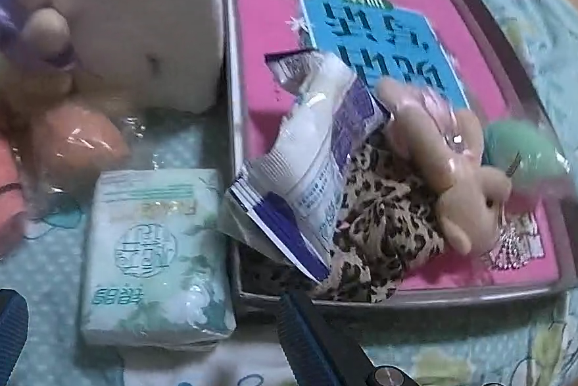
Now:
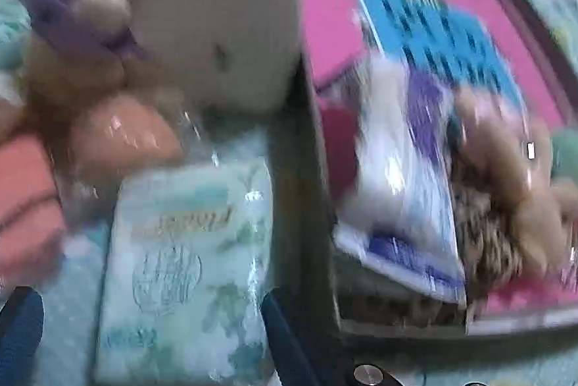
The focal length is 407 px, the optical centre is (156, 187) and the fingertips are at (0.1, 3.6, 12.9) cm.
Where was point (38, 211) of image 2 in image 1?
[4, 197]
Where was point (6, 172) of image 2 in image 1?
out of view
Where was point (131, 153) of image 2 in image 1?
[85, 151]
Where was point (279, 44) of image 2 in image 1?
[203, 55]
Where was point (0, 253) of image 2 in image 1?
out of view
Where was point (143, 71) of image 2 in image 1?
[88, 81]
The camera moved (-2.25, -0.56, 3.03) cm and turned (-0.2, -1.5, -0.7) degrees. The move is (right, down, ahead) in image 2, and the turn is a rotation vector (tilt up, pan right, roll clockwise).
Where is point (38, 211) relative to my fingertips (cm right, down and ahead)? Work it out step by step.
Match in image 1: (4, 197)
Lens distortion: too large to triangulate
Depth ≈ 14.6 cm
Right of the camera ≈ -4.4 cm
Down from the camera ≈ 0.9 cm
From the fingertips = (right, down, depth) - fingertips = (-4.4, 0.9, 14.6) - (0.1, 3.6, 12.9) = (-4.5, -2.7, 1.7) cm
Would the fingertips close on that exact spot? no
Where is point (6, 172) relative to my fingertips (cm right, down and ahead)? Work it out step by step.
Match in image 1: out of view, so can't triangulate
Depth ≈ 15.9 cm
Right of the camera ≈ -6.2 cm
Down from the camera ≈ -0.6 cm
From the fingertips = (right, down, depth) - fingertips = (-6.2, -0.6, 15.9) - (0.1, 3.6, 12.9) = (-6.3, -4.2, 3.0) cm
Would the fingertips close on that exact spot? no
